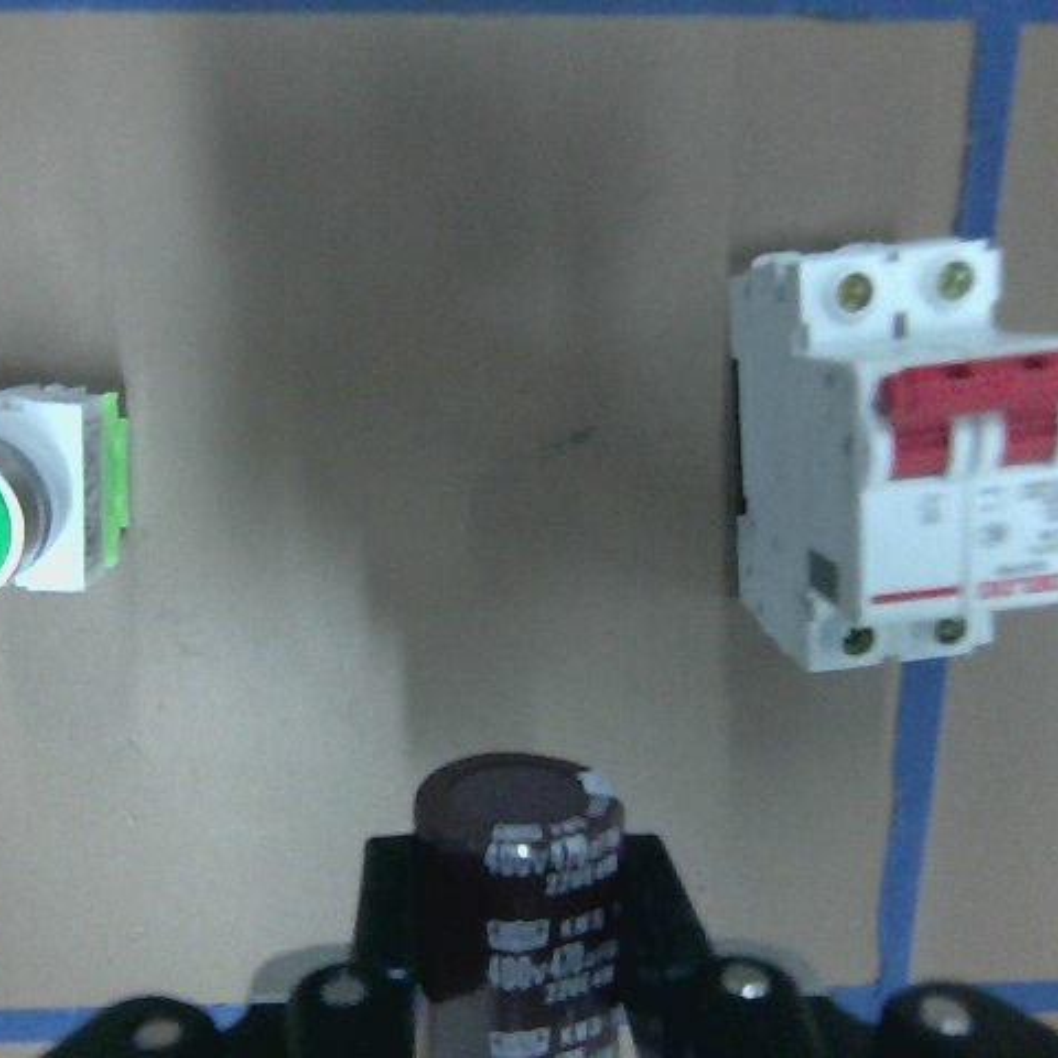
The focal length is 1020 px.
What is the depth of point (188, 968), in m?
0.252
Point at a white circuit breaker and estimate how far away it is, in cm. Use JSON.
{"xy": [913, 430], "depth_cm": 15.8}
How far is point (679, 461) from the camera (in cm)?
22.6
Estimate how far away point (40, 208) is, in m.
0.210
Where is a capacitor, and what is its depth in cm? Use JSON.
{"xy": [516, 827], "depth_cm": 13.7}
